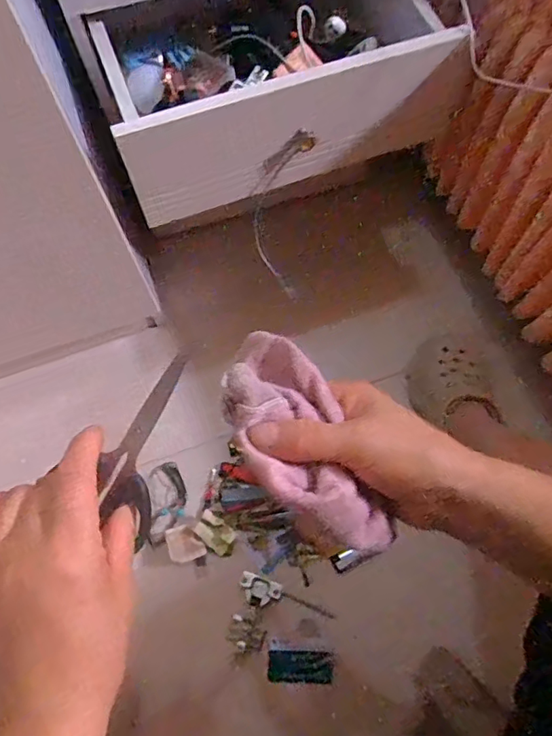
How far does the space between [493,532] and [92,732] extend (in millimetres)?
215

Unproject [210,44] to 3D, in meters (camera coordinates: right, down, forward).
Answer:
(-0.086, -0.429, 0.685)

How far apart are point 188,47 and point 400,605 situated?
0.785 m

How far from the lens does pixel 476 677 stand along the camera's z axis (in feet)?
2.040

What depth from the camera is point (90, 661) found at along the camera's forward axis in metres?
0.240

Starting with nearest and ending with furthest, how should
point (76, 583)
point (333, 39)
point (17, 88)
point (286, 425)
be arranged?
point (76, 583), point (286, 425), point (333, 39), point (17, 88)

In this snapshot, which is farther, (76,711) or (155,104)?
(155,104)

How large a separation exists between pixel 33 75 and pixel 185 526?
0.691m

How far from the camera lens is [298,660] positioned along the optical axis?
70.4 cm

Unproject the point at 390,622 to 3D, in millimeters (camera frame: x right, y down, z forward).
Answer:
(150, 334, 680)

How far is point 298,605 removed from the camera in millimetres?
722

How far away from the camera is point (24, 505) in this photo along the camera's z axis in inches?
10.21

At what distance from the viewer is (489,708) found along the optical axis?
23.97 inches

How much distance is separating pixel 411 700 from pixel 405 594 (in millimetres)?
125

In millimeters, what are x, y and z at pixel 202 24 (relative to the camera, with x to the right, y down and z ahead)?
(-98, -458, 688)

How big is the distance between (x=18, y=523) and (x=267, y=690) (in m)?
0.582

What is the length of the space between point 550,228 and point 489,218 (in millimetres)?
95

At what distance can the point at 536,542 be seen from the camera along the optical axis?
0.856 ft

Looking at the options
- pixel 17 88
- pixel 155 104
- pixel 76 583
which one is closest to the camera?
pixel 76 583

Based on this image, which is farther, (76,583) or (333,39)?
(333,39)

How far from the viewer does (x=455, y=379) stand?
773mm

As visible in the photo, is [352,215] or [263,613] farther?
[263,613]

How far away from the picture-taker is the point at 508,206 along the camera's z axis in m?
0.724
